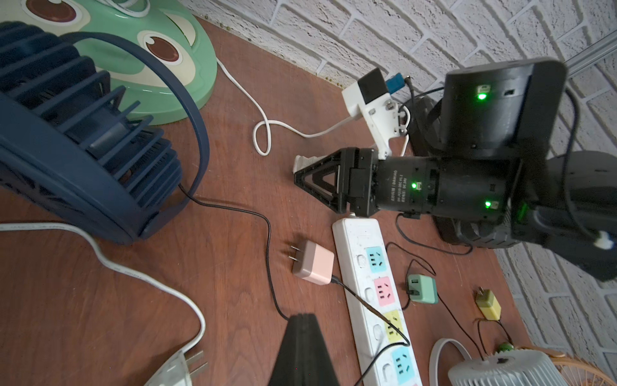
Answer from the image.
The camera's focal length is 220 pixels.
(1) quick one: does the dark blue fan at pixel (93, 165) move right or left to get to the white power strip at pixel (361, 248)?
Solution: right
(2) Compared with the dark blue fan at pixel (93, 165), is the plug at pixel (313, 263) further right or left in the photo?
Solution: right
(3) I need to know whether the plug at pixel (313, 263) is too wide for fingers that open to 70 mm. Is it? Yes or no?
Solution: no
